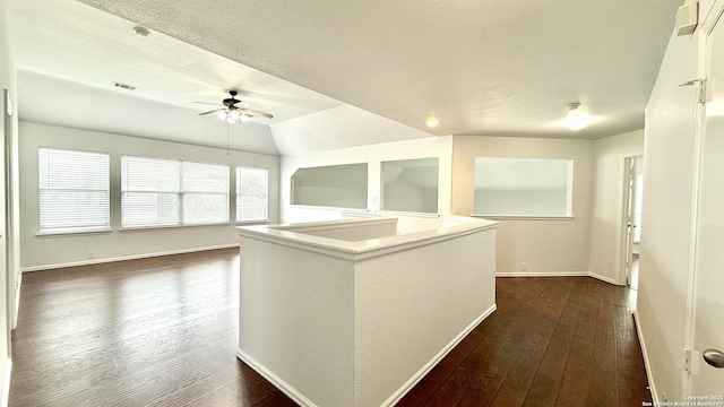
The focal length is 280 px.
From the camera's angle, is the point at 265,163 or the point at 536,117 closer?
the point at 536,117

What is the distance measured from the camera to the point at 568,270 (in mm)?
4672

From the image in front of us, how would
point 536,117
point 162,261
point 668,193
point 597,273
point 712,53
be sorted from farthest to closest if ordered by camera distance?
point 162,261 > point 597,273 > point 536,117 > point 668,193 > point 712,53

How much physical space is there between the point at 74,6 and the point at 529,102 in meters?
4.09

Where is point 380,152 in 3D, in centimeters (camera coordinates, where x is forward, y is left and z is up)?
(555, -36, 100)

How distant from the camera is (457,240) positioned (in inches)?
97.3

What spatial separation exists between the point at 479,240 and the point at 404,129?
2646 millimetres

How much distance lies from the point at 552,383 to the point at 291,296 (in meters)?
1.93

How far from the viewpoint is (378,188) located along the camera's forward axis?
5602mm

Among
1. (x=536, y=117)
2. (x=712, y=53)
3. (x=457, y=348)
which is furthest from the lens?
(x=536, y=117)

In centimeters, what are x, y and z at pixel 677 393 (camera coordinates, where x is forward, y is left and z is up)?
(136, -150, -91)

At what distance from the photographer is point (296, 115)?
5.64 m

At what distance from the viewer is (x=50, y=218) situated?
4.70 m

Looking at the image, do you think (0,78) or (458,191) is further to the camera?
(458,191)

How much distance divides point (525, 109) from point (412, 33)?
2055 mm

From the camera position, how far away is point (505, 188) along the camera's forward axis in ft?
21.5

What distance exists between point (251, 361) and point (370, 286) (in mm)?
1300

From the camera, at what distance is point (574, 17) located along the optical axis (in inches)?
59.7

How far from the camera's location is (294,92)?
4191 millimetres

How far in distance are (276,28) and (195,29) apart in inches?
19.4

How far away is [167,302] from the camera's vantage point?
3406mm

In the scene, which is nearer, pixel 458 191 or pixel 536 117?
pixel 536 117

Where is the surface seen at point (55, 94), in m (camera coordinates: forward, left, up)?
(4.17, 4.48, 1.60)
